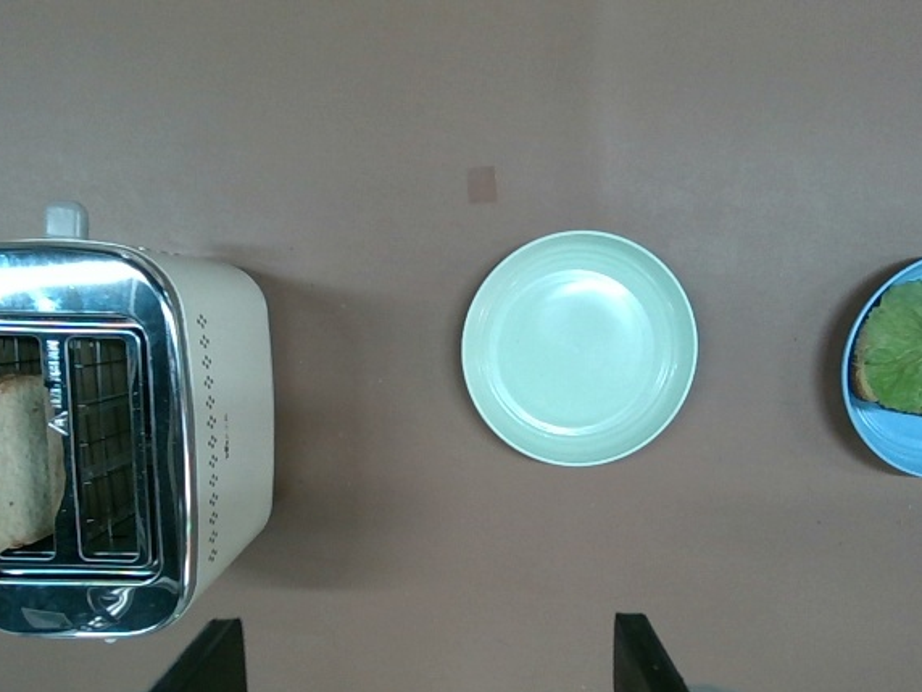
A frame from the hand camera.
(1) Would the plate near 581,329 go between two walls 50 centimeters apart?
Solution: Yes
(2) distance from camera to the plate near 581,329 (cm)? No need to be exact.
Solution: Maybe 54 centimeters.
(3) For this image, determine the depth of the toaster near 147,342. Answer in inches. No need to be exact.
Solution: It's about 15 inches away.
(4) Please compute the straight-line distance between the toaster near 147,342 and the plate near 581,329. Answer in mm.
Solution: That's roughly 336 millimeters.
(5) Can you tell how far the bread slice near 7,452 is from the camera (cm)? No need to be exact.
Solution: Its depth is about 36 centimeters.
